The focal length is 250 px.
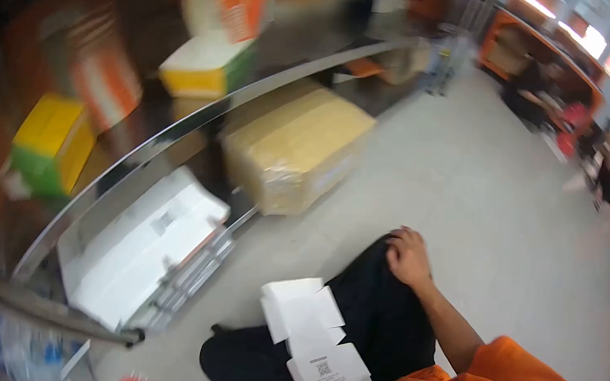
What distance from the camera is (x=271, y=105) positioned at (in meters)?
0.619

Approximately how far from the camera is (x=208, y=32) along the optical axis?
345 mm

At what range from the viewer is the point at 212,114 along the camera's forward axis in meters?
0.375

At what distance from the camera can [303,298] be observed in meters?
0.544

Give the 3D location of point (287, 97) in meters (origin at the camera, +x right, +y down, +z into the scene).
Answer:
(-0.051, -0.253, 0.657)

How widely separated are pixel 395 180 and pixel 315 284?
0.570m

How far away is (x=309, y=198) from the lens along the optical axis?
2.163 feet

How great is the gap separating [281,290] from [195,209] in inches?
10.52

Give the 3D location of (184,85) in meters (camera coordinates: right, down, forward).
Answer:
(-0.186, -0.161, 0.329)

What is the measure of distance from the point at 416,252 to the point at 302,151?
1.104 ft

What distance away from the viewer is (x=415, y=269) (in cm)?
47.6

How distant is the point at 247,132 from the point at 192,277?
0.346 meters

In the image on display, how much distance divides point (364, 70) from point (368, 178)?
19.28 inches

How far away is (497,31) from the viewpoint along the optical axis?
5.346 feet

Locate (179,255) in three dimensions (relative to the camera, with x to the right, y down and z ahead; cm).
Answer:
(-21.9, 10.8, 38.5)

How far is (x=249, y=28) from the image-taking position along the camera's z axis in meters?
0.342

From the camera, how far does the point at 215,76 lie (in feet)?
1.062
